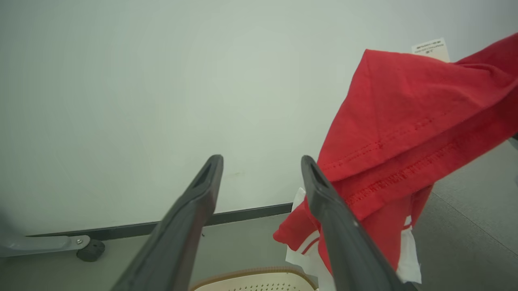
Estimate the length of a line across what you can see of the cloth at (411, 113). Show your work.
Actual span ≈ 10.5 cm
Opposite edges: (358, 66), (468, 162)
Span in pixels = √((468 - 358)² + (162 - 66)²) = 146 px
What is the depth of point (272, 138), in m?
0.575
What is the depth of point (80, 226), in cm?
52.7
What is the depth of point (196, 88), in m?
0.447
